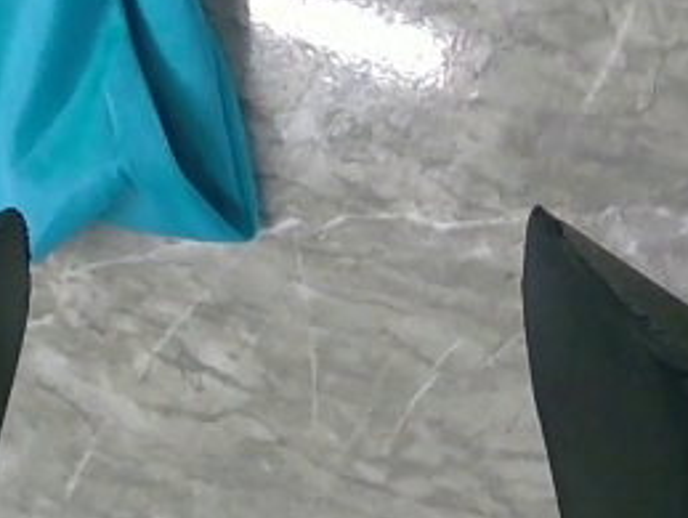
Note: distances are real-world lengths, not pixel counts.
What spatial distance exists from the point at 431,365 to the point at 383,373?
1.5cm

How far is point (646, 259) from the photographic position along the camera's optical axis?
262 millimetres

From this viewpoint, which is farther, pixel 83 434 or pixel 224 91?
pixel 83 434

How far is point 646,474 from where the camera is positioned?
0.325 feet

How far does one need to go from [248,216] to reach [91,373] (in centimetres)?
9.8

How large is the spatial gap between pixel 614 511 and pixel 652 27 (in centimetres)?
15.6

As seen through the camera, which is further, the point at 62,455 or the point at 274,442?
the point at 62,455

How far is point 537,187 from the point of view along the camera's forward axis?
26.6 cm

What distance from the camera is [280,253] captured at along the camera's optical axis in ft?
1.006

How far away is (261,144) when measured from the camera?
294 mm

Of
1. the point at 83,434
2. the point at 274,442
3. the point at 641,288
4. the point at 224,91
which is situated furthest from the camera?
the point at 83,434

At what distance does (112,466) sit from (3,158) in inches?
5.04

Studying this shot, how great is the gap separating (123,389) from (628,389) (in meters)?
0.274

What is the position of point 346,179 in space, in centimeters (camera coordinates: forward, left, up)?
(28.7, -0.1, 2.2)

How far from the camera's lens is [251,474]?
0.347 metres

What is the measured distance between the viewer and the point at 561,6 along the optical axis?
24.4cm

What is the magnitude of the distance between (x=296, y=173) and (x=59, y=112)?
2.66 inches

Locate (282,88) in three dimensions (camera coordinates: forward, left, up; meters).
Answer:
(0.283, 0.017, 0.047)

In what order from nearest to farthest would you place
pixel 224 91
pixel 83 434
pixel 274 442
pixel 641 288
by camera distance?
pixel 641 288, pixel 224 91, pixel 274 442, pixel 83 434

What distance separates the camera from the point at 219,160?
0.945ft

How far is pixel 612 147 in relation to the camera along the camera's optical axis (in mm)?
254

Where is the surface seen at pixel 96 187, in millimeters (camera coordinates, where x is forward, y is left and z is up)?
(284, 68, 20)
